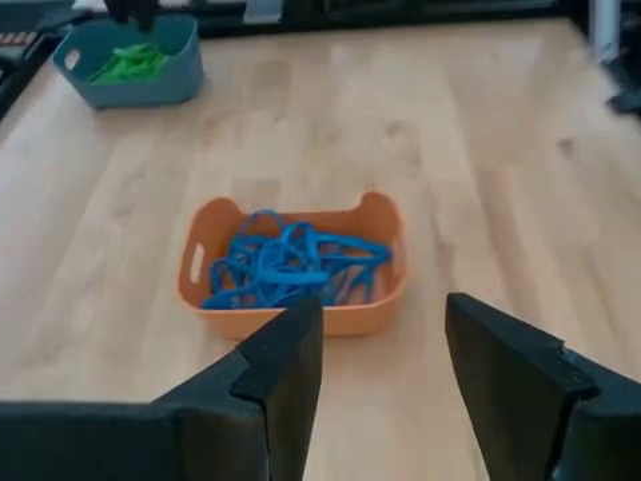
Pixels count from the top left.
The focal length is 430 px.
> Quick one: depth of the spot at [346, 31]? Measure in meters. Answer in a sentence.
Seen from the camera, the spot at [346, 31] lies at a depth of 0.593 m.
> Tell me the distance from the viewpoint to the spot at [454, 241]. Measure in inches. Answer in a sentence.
The distance between the lens and the spot at [454, 241] is 14.3 in.
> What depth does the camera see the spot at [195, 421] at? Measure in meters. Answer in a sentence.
The spot at [195, 421] lies at roughly 0.038 m from the camera.
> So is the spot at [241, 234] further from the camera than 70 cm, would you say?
no
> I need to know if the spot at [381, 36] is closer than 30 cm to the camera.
no
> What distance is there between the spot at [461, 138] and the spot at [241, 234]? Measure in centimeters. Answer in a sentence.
A straight line from the spot at [461, 138] to the spot at [241, 234] would be 24.8 cm long.
